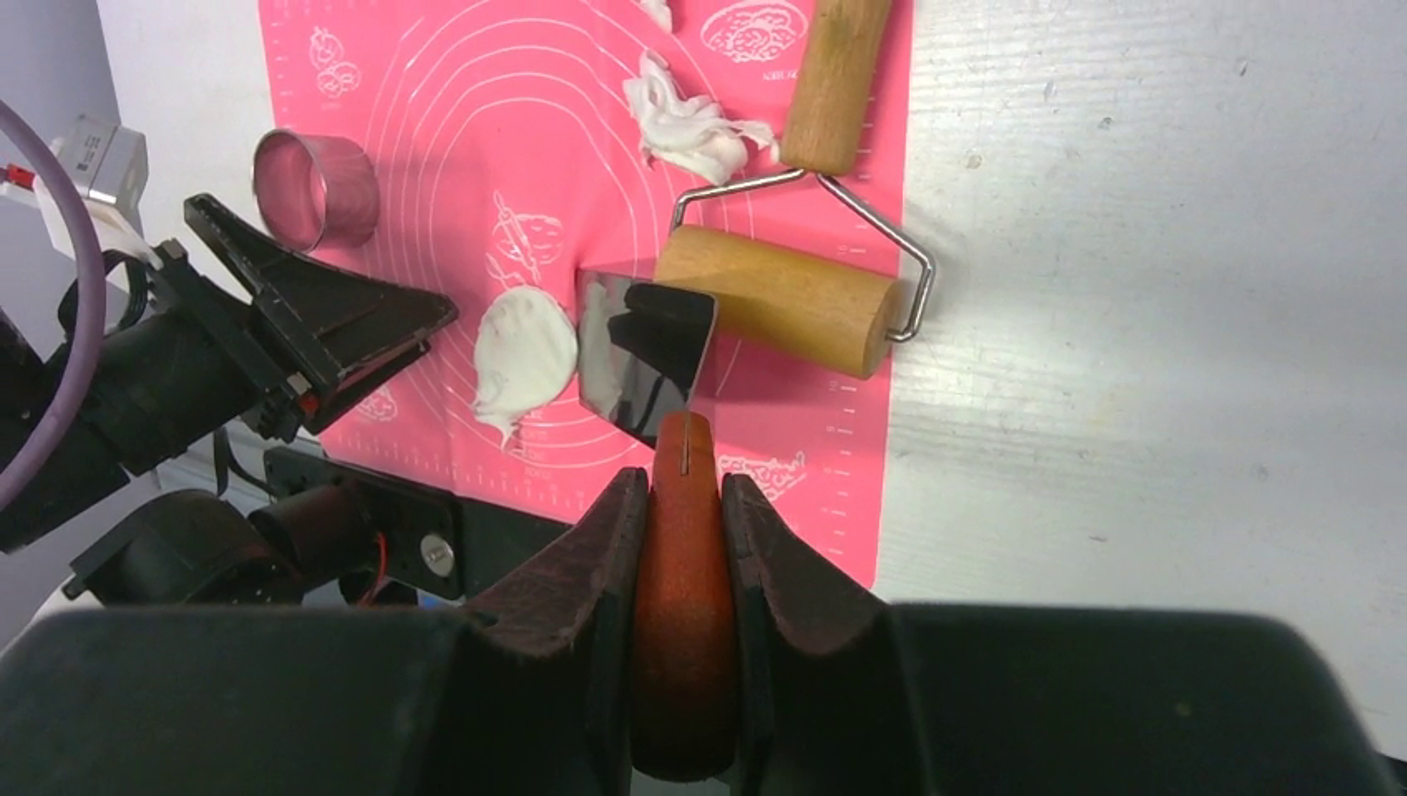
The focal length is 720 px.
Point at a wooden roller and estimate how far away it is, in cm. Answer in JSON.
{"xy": [803, 305], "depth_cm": 26.6}
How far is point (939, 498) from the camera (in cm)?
30.0
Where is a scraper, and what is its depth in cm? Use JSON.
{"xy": [647, 322], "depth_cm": 28.5}
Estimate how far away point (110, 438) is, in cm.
29.1
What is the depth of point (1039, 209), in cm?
25.6
